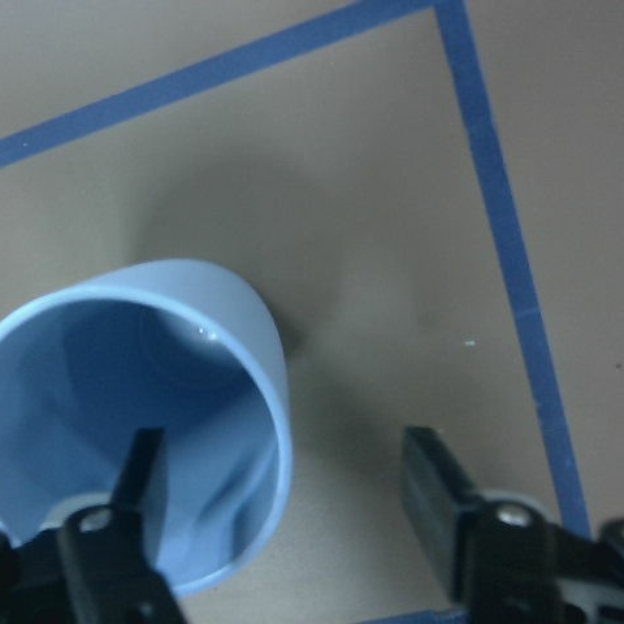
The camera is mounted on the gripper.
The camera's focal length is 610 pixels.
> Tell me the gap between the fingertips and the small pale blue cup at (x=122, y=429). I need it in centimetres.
About 6.6 centimeters from the small pale blue cup at (x=122, y=429).
